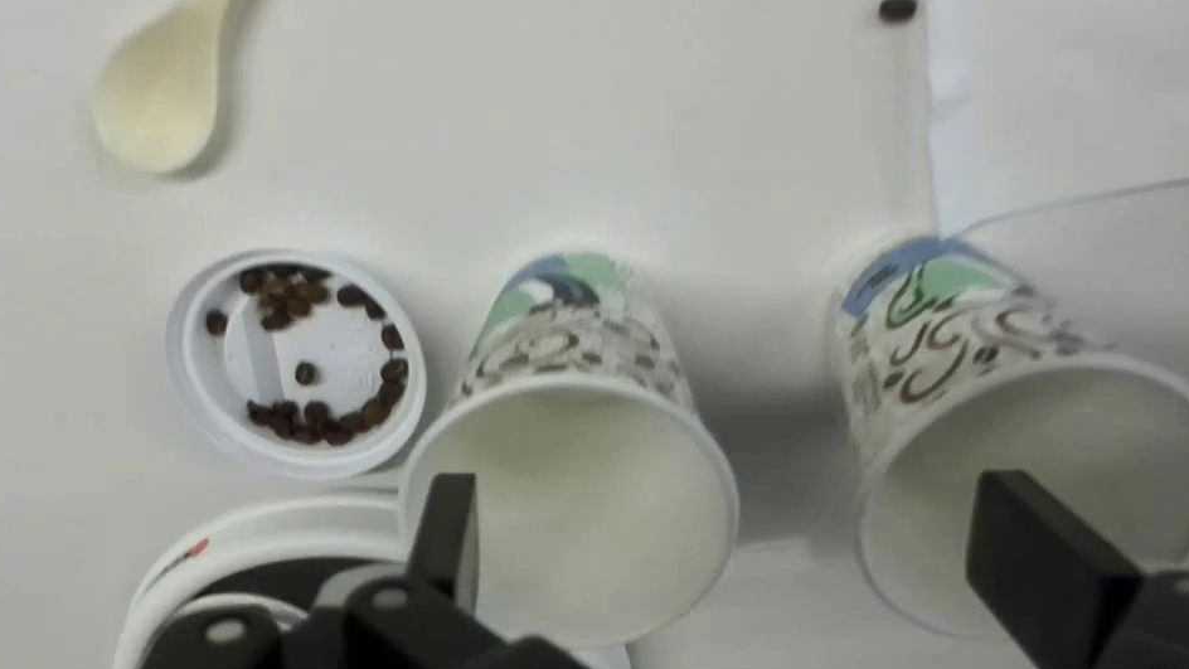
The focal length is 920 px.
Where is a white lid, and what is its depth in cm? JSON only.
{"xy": [184, 345], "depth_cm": 33.4}
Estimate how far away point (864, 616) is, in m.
0.404
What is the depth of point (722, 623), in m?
0.410
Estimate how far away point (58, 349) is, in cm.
34.6
